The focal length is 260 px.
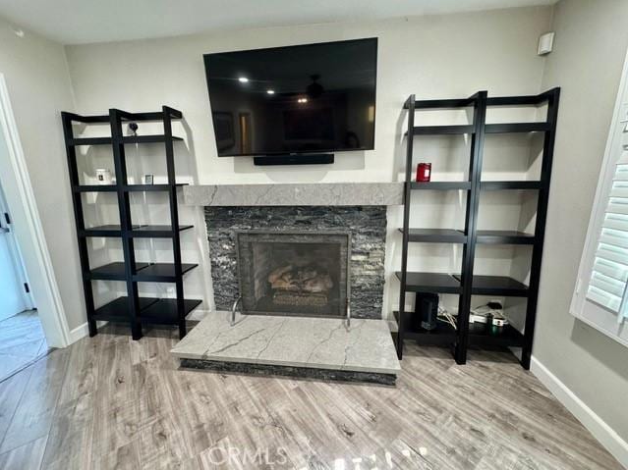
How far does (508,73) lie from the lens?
6.11ft

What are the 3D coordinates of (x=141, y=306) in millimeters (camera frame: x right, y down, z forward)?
(-1598, 661, 2440)

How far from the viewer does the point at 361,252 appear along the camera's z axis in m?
2.20

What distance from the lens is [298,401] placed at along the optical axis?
5.36ft

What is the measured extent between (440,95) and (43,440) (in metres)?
3.23

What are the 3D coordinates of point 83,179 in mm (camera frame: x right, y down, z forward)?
(-2048, -499, 2339)

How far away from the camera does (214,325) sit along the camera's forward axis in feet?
7.24

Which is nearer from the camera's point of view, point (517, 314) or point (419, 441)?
point (419, 441)

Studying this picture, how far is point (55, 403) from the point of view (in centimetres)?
165

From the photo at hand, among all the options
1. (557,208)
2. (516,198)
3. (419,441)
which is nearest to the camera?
(419,441)

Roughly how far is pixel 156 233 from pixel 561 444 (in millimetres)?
2837

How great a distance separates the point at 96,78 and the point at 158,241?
145 cm

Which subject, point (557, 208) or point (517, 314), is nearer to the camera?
point (557, 208)

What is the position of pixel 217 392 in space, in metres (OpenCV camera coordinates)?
(-0.62, 1.03, 1.72)

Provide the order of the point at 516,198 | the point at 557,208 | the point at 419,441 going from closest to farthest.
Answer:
1. the point at 419,441
2. the point at 557,208
3. the point at 516,198

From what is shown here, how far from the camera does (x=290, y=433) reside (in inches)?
56.2

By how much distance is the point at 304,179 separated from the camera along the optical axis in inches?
85.5

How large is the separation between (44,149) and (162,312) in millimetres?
1556

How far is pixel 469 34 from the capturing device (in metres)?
1.85

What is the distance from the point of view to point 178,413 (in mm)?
1565

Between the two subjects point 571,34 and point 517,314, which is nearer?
point 571,34

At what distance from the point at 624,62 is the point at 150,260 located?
11.3 ft

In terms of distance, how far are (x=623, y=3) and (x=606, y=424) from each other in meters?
2.09
